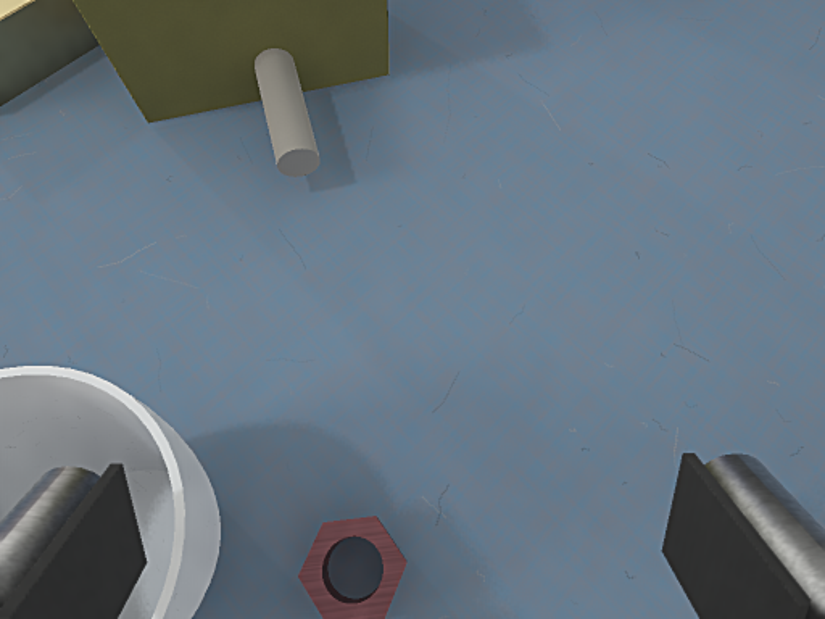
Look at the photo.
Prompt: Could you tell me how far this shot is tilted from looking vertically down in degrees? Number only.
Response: 22

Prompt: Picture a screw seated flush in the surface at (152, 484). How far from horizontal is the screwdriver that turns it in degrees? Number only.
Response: 90

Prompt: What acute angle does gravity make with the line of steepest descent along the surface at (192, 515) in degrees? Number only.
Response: 2

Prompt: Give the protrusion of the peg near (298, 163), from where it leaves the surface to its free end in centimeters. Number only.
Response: 4.7

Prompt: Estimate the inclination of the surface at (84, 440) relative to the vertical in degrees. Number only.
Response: 14

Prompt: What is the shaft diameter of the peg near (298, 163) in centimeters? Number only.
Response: 1.5

